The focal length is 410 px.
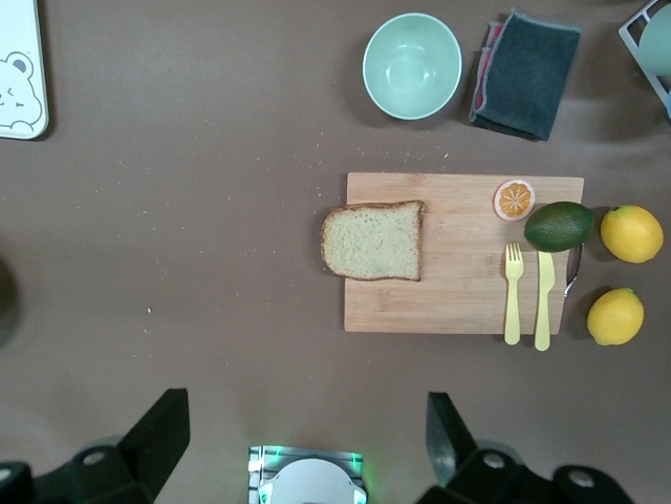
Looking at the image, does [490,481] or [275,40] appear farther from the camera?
[275,40]

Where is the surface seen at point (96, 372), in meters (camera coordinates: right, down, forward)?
(-0.397, 0.194, 0.661)

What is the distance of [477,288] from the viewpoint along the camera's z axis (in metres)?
0.600

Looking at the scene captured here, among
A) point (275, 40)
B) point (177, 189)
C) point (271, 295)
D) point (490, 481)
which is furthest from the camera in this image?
point (271, 295)

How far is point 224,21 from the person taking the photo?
52.7 centimetres

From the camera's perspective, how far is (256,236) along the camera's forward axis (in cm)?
60.1

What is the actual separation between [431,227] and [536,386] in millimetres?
325

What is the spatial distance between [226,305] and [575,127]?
56.4 centimetres

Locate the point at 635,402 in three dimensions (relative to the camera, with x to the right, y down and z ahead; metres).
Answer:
(0.488, 0.244, 0.659)

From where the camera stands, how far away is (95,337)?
64.6cm

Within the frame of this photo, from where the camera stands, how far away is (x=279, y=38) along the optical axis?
1.745 ft

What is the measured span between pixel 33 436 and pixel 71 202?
42.5 cm

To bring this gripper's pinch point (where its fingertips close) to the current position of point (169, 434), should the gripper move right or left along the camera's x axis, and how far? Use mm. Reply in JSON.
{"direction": "left", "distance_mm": 45}

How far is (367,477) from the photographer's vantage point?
70.5cm

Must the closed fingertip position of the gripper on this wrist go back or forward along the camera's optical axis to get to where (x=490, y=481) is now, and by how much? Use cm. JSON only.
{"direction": "back", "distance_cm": 6.7}

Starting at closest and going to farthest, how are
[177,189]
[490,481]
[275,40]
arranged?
[490,481] → [275,40] → [177,189]

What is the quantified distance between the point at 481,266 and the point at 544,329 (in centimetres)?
14.1

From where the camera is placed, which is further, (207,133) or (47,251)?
(47,251)

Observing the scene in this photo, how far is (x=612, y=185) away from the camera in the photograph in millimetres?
573

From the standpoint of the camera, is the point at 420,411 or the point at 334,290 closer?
the point at 334,290

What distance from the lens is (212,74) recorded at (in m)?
0.544

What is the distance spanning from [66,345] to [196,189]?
0.344 m

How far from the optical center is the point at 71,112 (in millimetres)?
559

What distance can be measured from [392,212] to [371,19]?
253 millimetres

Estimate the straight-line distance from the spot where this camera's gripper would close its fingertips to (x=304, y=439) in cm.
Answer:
58.4

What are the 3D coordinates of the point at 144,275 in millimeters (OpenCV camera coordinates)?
(-297, 33, 618)

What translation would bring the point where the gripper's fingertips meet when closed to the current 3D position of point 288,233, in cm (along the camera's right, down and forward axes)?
(-6.2, -9.0, 43.6)
